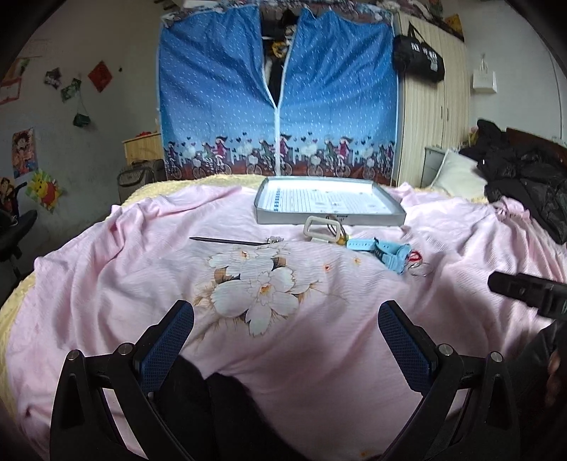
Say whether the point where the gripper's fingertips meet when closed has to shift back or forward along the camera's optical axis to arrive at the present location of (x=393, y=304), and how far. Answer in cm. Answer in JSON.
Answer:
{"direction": "back", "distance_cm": 3.4}

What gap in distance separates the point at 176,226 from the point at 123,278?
159mm

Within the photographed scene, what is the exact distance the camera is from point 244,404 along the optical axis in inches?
5.99

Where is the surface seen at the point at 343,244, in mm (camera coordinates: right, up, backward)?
(107, -9, -389)

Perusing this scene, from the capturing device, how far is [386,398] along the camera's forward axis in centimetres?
14.4

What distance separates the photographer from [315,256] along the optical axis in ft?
0.977

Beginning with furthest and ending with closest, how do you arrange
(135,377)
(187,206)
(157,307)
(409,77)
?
1. (409,77)
2. (187,206)
3. (157,307)
4. (135,377)

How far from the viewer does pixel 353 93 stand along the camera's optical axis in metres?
1.013

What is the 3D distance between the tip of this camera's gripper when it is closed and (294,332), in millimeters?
99

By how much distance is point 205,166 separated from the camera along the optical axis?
1.241m

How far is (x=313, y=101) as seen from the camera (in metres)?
1.056

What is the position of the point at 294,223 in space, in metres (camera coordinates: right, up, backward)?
(0.020, 0.032, -0.457)

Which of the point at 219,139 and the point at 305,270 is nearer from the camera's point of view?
the point at 305,270

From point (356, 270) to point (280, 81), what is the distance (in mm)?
1224

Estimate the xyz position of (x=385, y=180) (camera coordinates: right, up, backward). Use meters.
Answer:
(0.686, 0.397, -1.332)

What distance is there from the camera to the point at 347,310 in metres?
0.222

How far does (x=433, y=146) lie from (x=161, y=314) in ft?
5.600

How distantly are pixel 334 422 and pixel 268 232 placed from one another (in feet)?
1.157

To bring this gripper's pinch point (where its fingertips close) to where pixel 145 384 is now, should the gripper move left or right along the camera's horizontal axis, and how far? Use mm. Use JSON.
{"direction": "left", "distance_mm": 50}

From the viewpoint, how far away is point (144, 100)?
5.756ft

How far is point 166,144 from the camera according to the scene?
3.845 ft

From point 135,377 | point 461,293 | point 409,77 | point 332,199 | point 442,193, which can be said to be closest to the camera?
point 135,377

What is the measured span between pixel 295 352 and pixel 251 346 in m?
0.043

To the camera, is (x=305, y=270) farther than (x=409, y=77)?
No

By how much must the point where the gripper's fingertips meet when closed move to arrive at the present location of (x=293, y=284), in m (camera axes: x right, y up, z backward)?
(0.011, -0.019, -0.124)

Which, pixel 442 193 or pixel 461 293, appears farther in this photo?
pixel 442 193

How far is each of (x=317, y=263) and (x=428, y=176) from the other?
56.19 inches
